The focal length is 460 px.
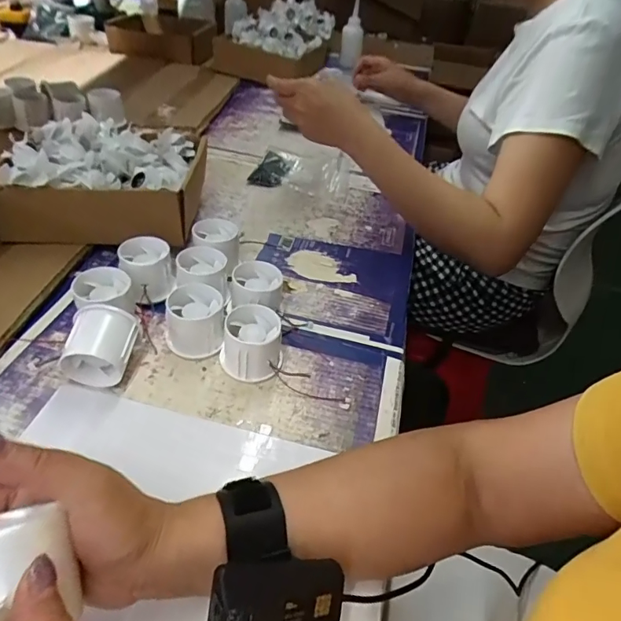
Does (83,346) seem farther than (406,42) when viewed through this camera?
No

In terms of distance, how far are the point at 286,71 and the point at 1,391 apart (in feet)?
2.956

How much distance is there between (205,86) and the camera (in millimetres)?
1020

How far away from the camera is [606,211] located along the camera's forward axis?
70.6 cm

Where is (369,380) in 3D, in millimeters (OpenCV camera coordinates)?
(56, 68, 444)

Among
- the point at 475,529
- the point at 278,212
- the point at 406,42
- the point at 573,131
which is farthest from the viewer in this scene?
the point at 406,42

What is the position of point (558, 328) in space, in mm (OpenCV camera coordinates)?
(463, 33, 860)

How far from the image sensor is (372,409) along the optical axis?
0.420 metres

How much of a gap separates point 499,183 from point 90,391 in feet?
1.625

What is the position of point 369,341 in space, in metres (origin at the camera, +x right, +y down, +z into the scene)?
(0.062, 0.033, 0.484)

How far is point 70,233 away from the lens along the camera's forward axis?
503 millimetres

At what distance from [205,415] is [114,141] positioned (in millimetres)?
373

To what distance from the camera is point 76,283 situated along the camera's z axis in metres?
0.433

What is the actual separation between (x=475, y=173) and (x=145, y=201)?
1.705 ft

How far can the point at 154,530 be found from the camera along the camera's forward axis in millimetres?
244

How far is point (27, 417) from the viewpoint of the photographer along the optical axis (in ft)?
1.231

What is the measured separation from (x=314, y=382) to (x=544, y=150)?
1.275 feet

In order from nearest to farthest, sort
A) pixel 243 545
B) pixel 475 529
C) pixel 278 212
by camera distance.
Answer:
1. pixel 243 545
2. pixel 475 529
3. pixel 278 212

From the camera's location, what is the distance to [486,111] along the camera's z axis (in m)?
0.693

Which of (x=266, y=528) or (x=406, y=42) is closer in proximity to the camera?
(x=266, y=528)

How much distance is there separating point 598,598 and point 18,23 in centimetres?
145.6

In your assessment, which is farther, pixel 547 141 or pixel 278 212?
pixel 278 212

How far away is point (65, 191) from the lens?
46.8 cm
